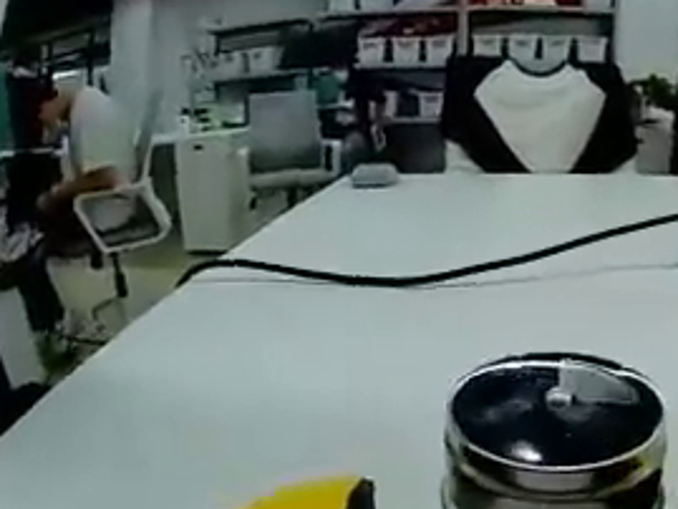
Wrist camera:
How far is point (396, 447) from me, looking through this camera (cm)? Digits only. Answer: 22.1
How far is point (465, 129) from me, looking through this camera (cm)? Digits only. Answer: 110.4
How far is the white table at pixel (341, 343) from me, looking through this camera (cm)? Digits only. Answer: 32.8
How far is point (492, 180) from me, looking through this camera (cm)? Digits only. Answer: 90.4
